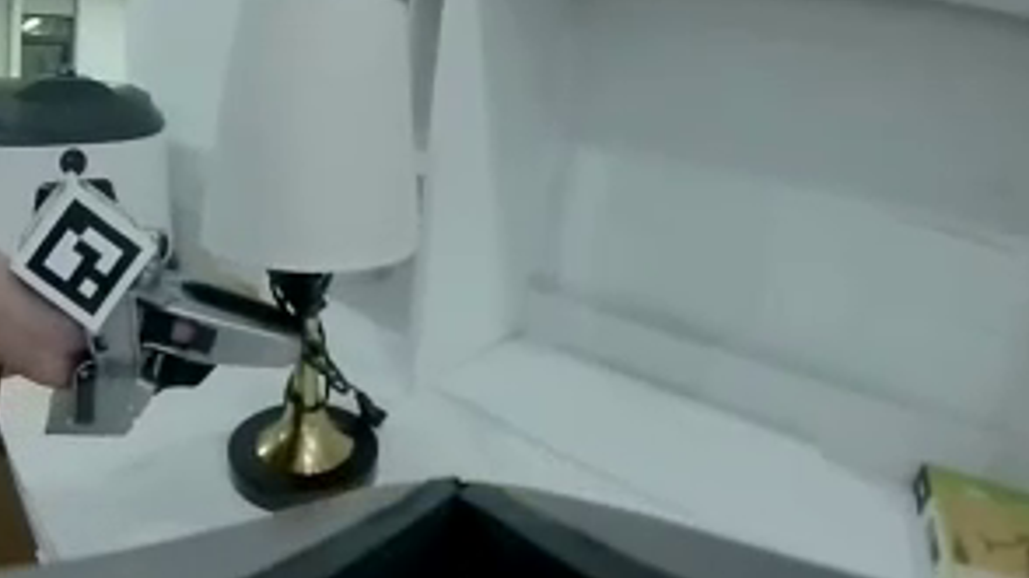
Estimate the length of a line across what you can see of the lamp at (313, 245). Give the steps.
True size ≈ 14.1 cm
Edges: (204, 245), (414, 245)
Size in the image = 414 - 204 = 210 px
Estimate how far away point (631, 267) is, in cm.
65.2
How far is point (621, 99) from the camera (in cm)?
63.0
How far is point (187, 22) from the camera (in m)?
1.127
